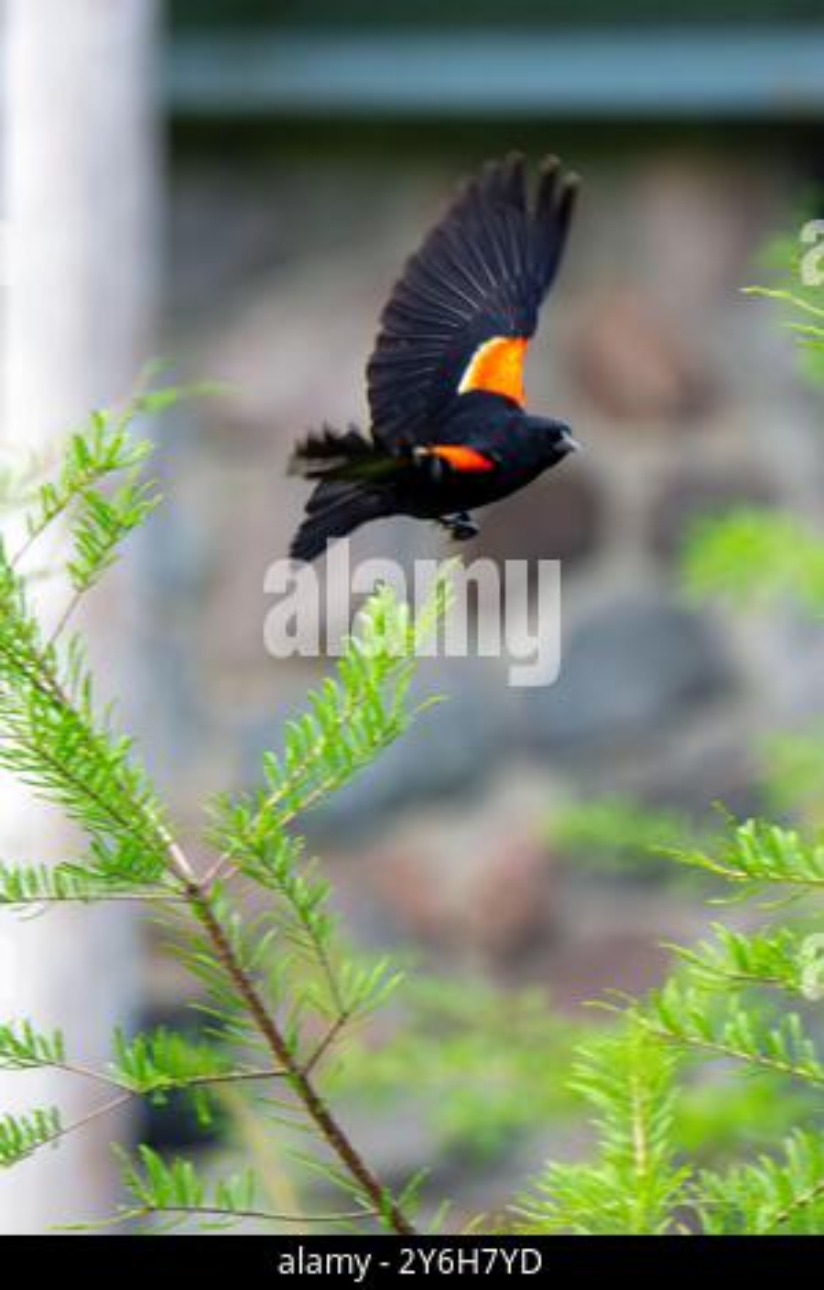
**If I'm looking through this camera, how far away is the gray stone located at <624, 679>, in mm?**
3394 millimeters

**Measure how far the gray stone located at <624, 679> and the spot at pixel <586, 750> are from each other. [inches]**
3.4 inches

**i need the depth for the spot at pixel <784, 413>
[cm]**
339.4 centimeters

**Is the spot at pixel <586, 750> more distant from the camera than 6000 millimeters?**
no

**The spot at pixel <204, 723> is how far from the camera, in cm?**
338.6 centimeters

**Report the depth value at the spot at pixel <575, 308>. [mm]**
3349 millimeters

